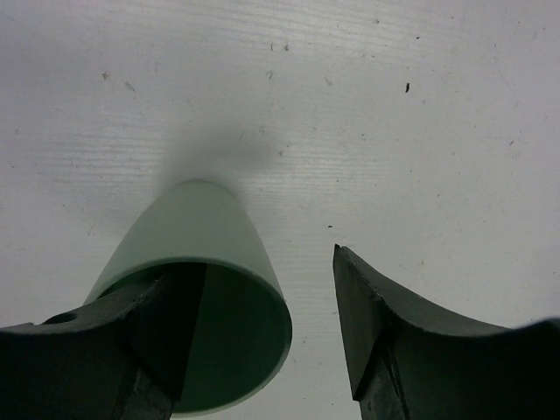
Say whether the arm needs to shift left or right to align with the green cup.
Answer: left
How far past the fingertips, in the pointing direction, is the green cup?
Answer: around 1.7 cm
